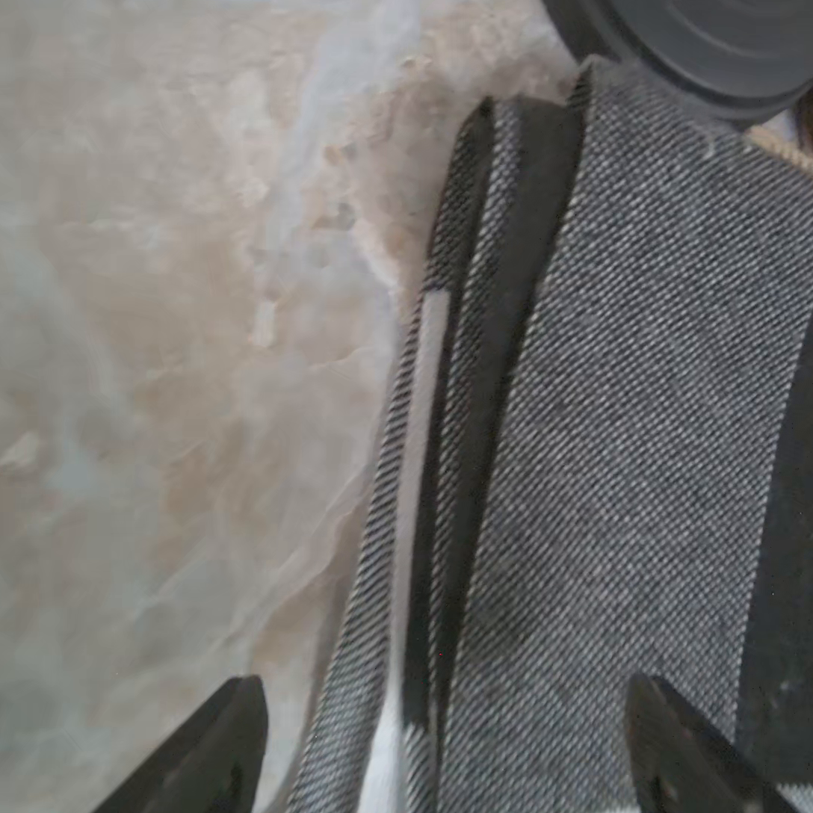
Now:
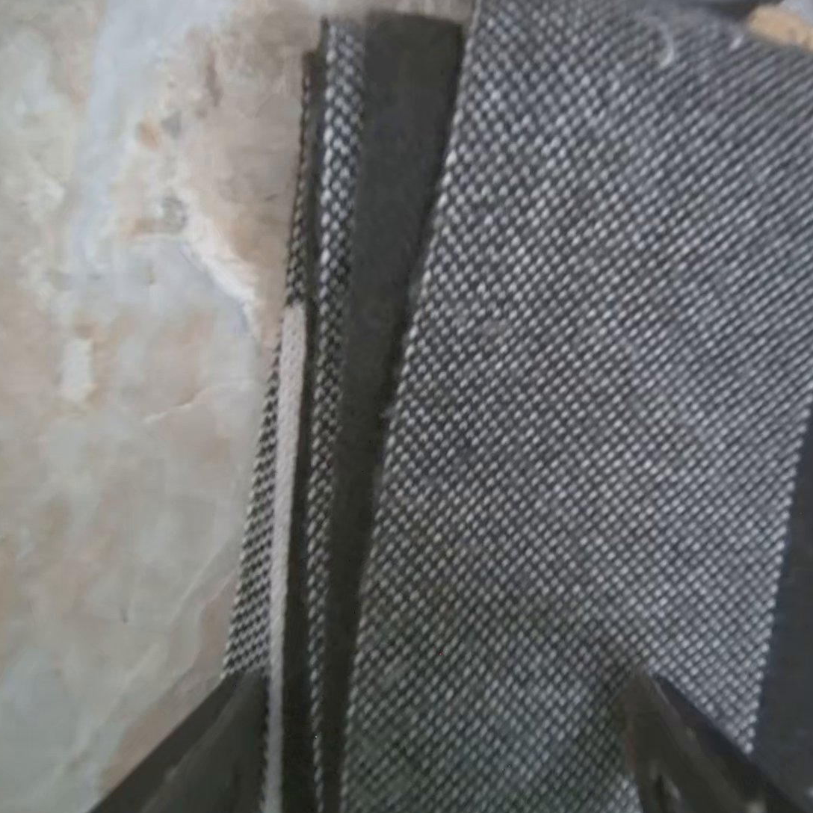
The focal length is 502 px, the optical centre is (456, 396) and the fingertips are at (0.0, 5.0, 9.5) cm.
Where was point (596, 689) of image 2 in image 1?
[639, 596]
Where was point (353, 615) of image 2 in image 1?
[478, 518]
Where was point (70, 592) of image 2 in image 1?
[241, 498]
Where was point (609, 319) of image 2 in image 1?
[661, 323]
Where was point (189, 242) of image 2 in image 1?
[354, 238]
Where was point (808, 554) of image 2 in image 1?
[783, 507]
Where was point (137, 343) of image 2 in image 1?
[310, 309]
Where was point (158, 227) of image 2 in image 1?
[333, 225]
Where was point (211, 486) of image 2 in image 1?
[353, 425]
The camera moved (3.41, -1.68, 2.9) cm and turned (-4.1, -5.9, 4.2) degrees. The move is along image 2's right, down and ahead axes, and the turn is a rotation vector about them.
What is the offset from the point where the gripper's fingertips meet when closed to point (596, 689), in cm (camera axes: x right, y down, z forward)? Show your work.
Match in image 1: (639, 596)
Lens distortion: small
With the camera's turn undone = (639, 596) rotated by (4.1, 5.9, -4.2) degrees = (708, 547)
Disparity in y = 547 − 689 = -142 px
Pixels from centre = 547 − 396 = 151 px
Depth = (focal length × move down − pixels from centre × move ahead) / disparity = (502 × (-1.68) − 151 × 2.9) / (-142) = (-843.36 − 437.9) / (-142) = -1281.26 / (-142) = 9.0 cm
Right of the camera ≈ 2.5 cm
Down from the camera ≈ 4.9 cm
Offset = (right, down, depth) − fingertips = (2.5, 4.9, 9.0) − (0.0, 5.0, 9.5) = (2.5, -0.1, -0.5) cm
Between the fingers? maybe
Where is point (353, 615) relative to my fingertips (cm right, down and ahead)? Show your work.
Match in image 1: (478, 518)
Lens distortion: small
With the camera's turn undone = (478, 518) rotated by (4.1, 5.9, -4.2) degrees = (537, 478)
Disparity in x = 537 − 353 = 184 px
Pixels from centre = 537 − 456 = 81 px
Depth = (focal length × move right − pixels from centre × move ahead) / disparity = (502 × 3.41 − 81 × 2.9) / 184 = (1711.82 − 234.9) / 184 = 1476.92 / 184 = 8.0 cm
Right of the camera ≈ -1.6 cm
Down from the camera ≈ 3.3 cm
Offset = (right, down, depth) − fingertips = (-1.6, 3.3, 8.0) − (0.0, 5.0, 9.5) = (-1.6, -1.7, -1.5) cm
Between the fingers? no
